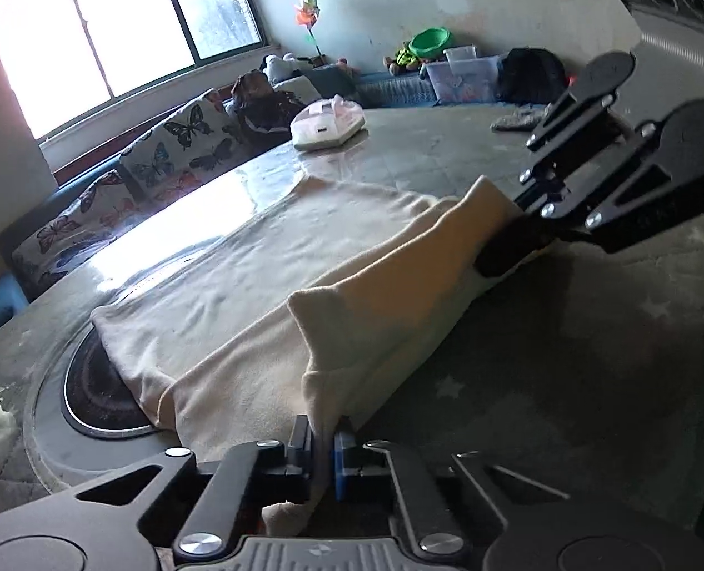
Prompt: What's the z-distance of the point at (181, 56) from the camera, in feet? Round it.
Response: 8 feet

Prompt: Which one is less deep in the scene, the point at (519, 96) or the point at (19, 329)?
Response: the point at (19, 329)

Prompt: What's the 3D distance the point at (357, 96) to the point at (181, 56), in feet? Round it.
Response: 4 feet

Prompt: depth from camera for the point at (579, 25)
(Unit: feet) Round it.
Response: 5 feet

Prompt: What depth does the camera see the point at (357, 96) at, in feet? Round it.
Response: 8 feet

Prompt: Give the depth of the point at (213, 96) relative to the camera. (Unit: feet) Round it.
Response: 6 feet

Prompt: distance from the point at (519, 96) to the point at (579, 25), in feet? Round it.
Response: 2 feet

